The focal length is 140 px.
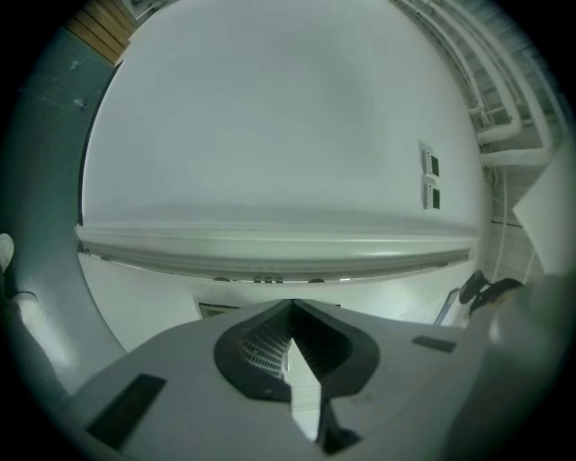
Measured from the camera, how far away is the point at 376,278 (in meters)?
0.313

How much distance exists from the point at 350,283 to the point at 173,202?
0.480m

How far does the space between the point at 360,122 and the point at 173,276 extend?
610 millimetres

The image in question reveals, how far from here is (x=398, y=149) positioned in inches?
11.39

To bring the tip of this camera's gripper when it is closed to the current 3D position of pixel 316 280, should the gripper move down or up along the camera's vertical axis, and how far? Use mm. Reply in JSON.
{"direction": "down", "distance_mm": 61}

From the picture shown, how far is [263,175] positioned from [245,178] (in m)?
0.040

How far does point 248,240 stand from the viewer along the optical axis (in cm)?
28.5

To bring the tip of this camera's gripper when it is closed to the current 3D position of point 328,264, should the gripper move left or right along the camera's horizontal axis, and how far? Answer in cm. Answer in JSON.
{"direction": "right", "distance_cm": 9.1}

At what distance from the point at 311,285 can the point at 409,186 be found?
1.320 ft

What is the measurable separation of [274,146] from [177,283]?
0.396m

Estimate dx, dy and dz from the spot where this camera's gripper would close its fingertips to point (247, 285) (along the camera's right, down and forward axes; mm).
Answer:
(-94, 65, 168)

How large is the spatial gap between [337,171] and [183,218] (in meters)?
0.382

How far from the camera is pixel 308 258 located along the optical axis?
0.982ft

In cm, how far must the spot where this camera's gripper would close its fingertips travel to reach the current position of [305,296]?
21.0

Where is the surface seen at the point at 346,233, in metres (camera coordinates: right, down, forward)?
(0.142, 0.004, 0.304)

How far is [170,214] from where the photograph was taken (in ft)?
0.909

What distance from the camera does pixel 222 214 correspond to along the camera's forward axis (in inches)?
11.27

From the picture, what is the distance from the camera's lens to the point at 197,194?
0.900ft

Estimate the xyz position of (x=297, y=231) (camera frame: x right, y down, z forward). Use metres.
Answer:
(0.024, 0.000, 0.295)

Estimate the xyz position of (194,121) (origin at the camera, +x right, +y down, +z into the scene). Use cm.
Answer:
(-22.6, -27.4, 24.0)

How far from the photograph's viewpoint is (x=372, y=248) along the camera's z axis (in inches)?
12.15

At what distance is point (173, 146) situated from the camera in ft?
0.810
